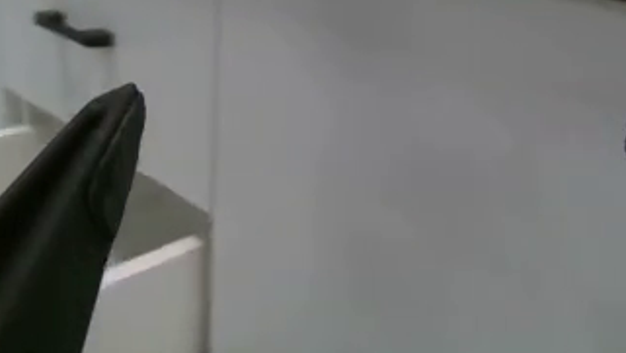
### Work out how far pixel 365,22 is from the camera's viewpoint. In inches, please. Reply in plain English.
The camera sees pixel 365,22 at a depth of 13.7 in.

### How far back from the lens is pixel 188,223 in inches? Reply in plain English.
The camera sees pixel 188,223 at a depth of 21.1 in.

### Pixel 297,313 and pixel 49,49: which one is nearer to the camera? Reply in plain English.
Between pixel 49,49 and pixel 297,313, the nearer to the camera turns out to be pixel 297,313.

